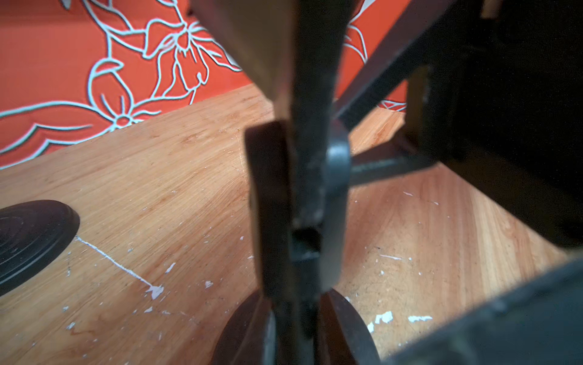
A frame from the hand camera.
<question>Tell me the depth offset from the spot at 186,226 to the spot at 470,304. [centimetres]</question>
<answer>Approximately -5.9cm.</answer>
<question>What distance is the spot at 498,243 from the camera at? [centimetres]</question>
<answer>Approximately 21.8cm.</answer>
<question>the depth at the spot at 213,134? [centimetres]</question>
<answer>Approximately 40.4cm.</answer>
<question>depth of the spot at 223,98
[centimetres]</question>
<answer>Approximately 57.0cm.</answer>
